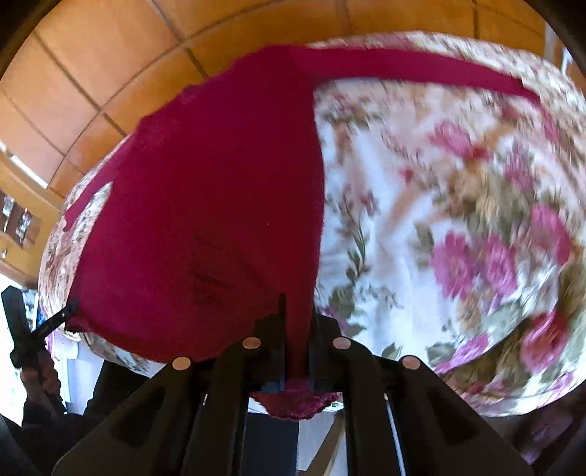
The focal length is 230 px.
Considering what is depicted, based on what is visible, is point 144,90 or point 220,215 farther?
point 144,90

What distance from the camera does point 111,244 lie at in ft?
0.769

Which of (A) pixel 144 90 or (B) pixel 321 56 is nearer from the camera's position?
(B) pixel 321 56

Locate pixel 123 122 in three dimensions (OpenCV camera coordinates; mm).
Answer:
(-568, -412, 512)

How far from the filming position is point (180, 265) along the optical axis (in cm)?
17.4

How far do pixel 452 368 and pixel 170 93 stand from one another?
0.776m

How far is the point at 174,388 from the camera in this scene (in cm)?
5.2

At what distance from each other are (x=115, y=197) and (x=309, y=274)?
1.196 ft

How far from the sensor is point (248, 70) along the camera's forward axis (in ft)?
0.934

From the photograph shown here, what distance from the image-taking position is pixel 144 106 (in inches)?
19.04

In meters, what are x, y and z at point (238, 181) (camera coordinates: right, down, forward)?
(-0.047, -0.056, 0.187)

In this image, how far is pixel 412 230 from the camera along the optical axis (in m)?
0.130

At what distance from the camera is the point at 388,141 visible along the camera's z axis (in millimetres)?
166

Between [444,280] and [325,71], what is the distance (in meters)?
0.294

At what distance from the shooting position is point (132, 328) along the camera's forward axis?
0.539 ft

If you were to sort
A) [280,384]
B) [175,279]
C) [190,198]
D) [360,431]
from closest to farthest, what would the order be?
[360,431] < [280,384] < [175,279] < [190,198]

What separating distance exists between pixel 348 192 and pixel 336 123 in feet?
0.281

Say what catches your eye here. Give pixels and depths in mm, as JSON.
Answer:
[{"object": "sweater", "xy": [219, 182], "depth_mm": 196}]
